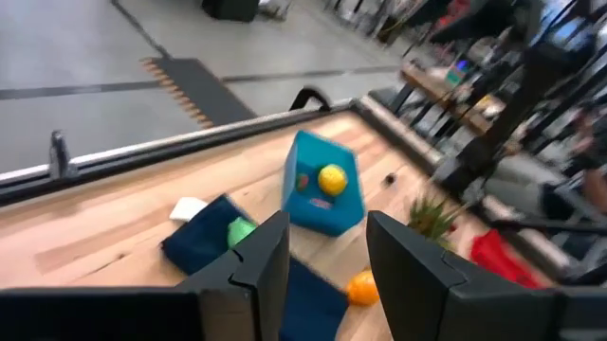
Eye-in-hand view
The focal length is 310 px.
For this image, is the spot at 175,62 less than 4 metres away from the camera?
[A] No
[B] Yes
B
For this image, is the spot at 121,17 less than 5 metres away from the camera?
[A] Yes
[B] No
A
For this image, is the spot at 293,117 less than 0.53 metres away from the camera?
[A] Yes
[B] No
B
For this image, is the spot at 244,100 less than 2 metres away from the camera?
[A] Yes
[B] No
B
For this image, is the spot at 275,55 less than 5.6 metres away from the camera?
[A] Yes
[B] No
A
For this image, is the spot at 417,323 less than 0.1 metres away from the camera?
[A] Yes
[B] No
A
